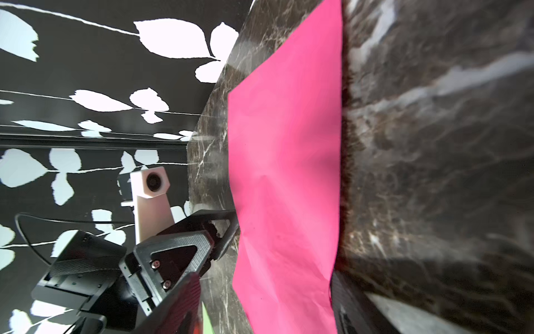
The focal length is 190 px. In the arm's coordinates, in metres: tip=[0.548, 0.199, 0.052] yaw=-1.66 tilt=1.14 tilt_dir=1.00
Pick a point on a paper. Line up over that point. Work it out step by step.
Paper: pixel (284, 105)
Where the gripper would land: (315, 263)
Offset right in the picture ~ -0.028 m
Offset up in the picture ~ 0.093 m
Picture right, in the arm's axes = (cos(yaw), sin(yaw)) = (cos(-1.66), sin(-1.66)) = (-0.089, -0.996)
Picture up, in the arm's axes = (-sin(yaw), cos(yaw)) = (0.996, -0.089)
Move = offset right * picture right + offset up * picture up = -0.028 * (-0.089, -0.996) + 0.093 * (0.996, -0.089) = (0.095, 0.020) m
Target = tip + move = (0.548, 0.199) + (0.095, 0.020) = (0.643, 0.219) m
Length of the move = sqrt(0.095**2 + 0.020**2) = 0.097 m
Lined up already (within 0.02 m)? 0.097 >= 0.02, so no
